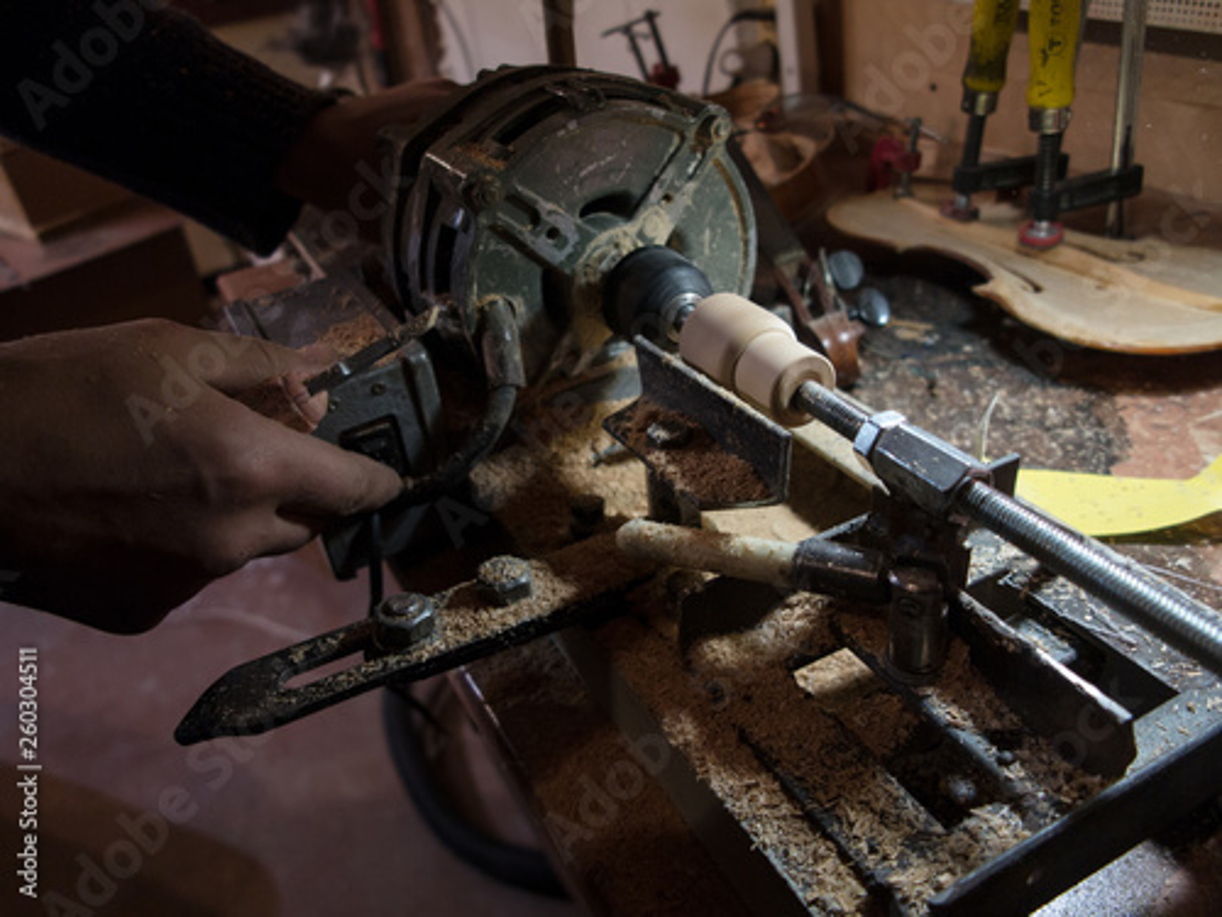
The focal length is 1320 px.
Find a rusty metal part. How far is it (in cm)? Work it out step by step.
Location: (438, 654)
Opposite edges: (174, 732), (639, 566)
Span in the image = √((639 - 174)² + (732 - 566)²) = 494 px
True span ≈ 19.3 cm
Distance from the camera = focal length × true span / span in the image = 1320 × 19.3 / 494 = 51.6 cm
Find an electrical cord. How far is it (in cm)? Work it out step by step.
Location: (446, 815)
Opposite edges: (382, 705), (548, 896)
Span in the image = √((548 - 382)² + (896 - 705)²) = 253 px
True span ≈ 16.0 cm
Distance from the camera = focal length × true span / span in the image = 1320 × 16.0 / 253 = 83.5 cm
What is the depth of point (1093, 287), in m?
0.71
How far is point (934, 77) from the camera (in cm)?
90.9
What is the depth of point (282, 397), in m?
0.56
